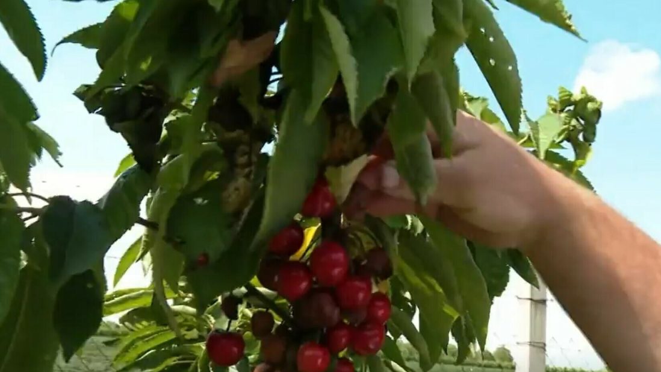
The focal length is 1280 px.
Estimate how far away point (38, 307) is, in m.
0.732
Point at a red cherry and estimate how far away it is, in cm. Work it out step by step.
Position in the image: (330, 263)
Edges: (327, 240), (332, 286)
Size in the image = √((332 − 327)² + (286 − 240)²) = 46 px
True size ≈ 2.6 cm
Distance = focal length × true size ÷ size in the image = 1280 × 2.6 ÷ 46 = 72.3 cm
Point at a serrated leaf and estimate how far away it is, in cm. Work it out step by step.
Position in the image: (291, 168)
Edges: (263, 245), (301, 97)
Size in the image = √((301 − 263)² + (245 − 97)²) = 153 px
True size ≈ 7.8 cm
Distance = focal length × true size ÷ size in the image = 1280 × 7.8 ÷ 153 = 65.3 cm
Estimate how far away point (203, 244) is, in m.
0.686
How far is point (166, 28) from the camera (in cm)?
66.7
